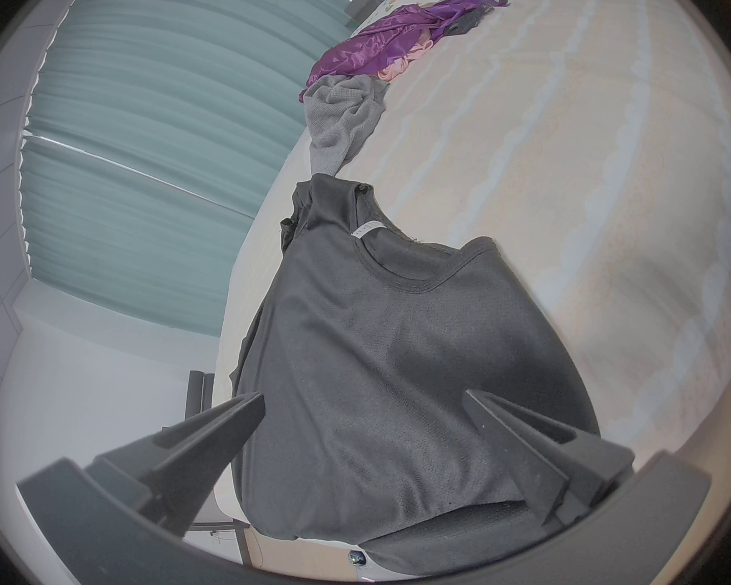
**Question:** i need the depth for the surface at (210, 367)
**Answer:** 2012mm

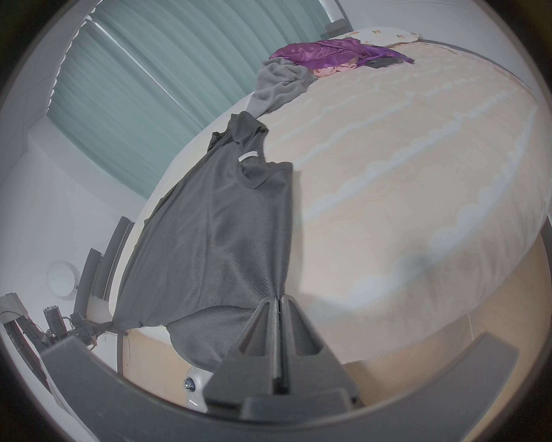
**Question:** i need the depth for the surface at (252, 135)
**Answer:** 265mm

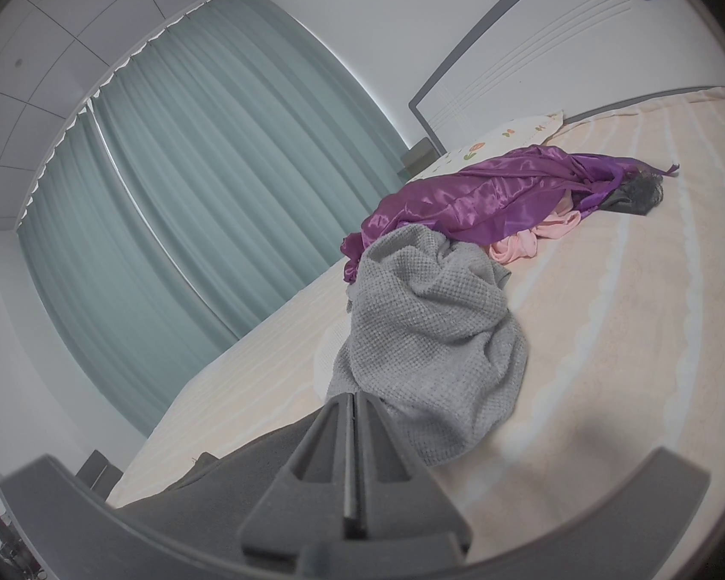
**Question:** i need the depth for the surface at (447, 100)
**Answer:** 757mm

